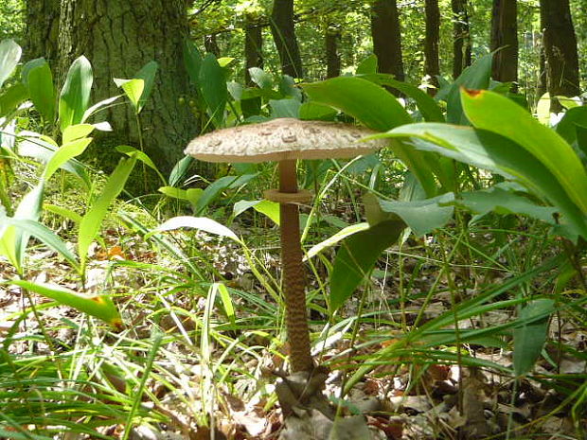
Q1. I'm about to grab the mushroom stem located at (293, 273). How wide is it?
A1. 23 mm

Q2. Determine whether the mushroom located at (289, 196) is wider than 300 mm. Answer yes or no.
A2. no

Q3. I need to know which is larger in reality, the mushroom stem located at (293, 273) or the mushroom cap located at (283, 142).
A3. the mushroom stem

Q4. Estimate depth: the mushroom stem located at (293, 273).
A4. 1012 mm

